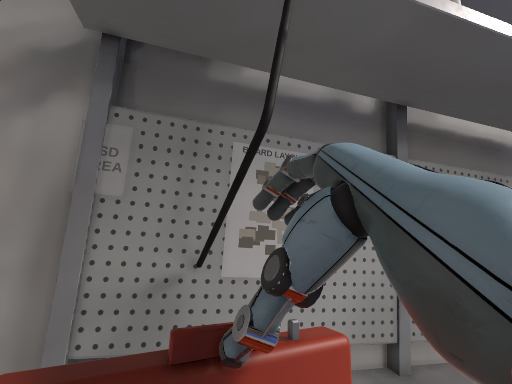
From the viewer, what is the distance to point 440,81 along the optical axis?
0.581 meters

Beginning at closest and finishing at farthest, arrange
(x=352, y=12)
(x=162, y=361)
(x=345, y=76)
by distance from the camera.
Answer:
(x=162, y=361), (x=352, y=12), (x=345, y=76)

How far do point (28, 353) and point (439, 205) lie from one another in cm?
66.1

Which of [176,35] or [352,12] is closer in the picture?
[352,12]

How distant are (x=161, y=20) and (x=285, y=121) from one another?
1.106 ft

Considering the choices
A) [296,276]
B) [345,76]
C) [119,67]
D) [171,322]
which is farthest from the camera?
[345,76]

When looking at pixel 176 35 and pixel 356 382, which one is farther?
pixel 356 382

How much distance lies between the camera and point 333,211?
0.102m

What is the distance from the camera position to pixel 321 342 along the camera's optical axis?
18.7 centimetres

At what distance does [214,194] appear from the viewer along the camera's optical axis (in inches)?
21.06

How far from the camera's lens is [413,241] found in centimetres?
6.2

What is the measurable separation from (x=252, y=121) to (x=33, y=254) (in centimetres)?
52.3

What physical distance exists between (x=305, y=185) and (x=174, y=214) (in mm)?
354

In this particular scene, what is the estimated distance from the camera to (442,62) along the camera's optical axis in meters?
0.520

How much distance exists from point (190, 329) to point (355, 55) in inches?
22.55

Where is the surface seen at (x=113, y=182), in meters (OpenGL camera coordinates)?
(-0.275, 0.018, -0.485)

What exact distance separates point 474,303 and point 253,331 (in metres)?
0.098

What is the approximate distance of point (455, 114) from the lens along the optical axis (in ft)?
2.372

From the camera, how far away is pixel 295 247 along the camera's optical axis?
11.1cm

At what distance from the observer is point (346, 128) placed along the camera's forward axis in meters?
0.692

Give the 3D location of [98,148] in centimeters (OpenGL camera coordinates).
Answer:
(-30.2, 8.3, -48.2)

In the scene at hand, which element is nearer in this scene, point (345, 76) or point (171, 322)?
point (171, 322)

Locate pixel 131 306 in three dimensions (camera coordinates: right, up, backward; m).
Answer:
(-0.232, -0.213, -0.468)
